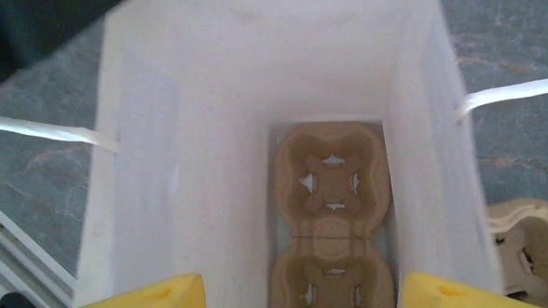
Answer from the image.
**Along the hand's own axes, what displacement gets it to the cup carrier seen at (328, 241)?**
2.3 cm to the right, 13.9 cm down, 18.8 cm forward

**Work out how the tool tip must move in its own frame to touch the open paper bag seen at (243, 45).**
3.2 cm to the left, 3.9 cm up, 13.3 cm forward

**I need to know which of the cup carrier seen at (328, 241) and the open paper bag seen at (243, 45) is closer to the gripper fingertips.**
the open paper bag

